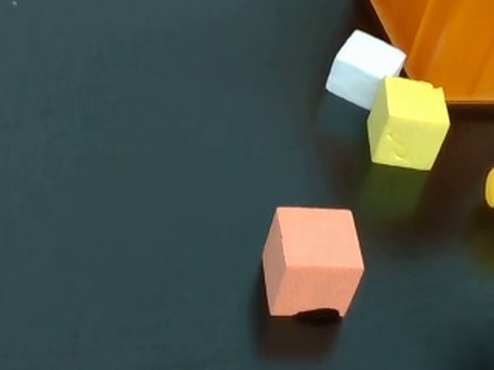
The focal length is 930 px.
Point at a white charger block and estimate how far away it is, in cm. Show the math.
Pixel: (366, 61)
Opposite edges: (349, 102), (379, 41)
Apparent size = √((379 - 349)² + (102 - 41)²) = 68 px
Actual size ≈ 4.2 cm
Depth = focal length × actual size / apparent size = 930 × 4.2 / 68 = 57.4 cm
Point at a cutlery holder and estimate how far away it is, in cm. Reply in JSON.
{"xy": [479, 20], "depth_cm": 54.5}
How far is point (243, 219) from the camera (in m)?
0.472
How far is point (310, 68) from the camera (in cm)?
57.7
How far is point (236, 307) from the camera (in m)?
0.431
